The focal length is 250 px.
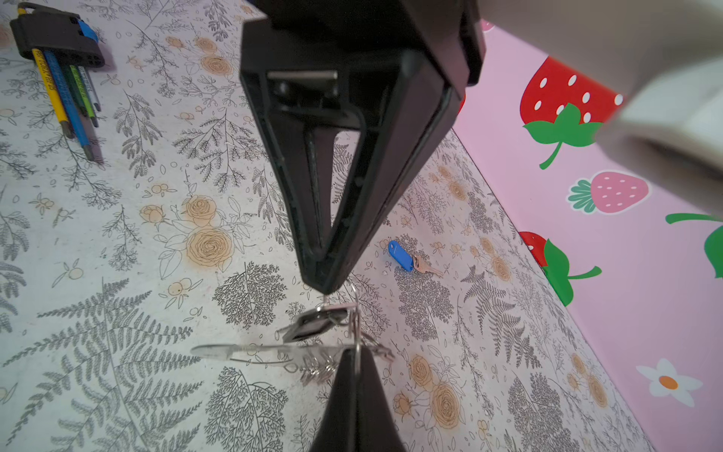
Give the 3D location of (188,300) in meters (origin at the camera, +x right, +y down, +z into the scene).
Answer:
(-0.145, 0.066, 0.218)

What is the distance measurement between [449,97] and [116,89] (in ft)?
1.209

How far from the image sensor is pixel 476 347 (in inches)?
12.94

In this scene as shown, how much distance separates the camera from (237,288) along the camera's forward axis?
23.8cm

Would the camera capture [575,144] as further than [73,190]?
Yes

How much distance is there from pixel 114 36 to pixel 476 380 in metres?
0.590

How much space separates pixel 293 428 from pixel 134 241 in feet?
0.662

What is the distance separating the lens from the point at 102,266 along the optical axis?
0.668 feet

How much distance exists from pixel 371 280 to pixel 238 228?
15.8 cm

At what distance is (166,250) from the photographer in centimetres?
22.8

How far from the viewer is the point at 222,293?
0.232m

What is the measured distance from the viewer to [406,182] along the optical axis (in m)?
0.089

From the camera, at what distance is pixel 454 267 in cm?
37.8

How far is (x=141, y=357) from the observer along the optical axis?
18.9 centimetres

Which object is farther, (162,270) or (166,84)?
(166,84)

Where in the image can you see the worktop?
(117, 234)

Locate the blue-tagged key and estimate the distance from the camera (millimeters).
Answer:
(401, 256), 333 millimeters

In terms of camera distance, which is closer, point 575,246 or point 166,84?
point 166,84

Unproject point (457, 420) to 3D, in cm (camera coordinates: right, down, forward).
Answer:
(10.8, 20.2, 27.2)
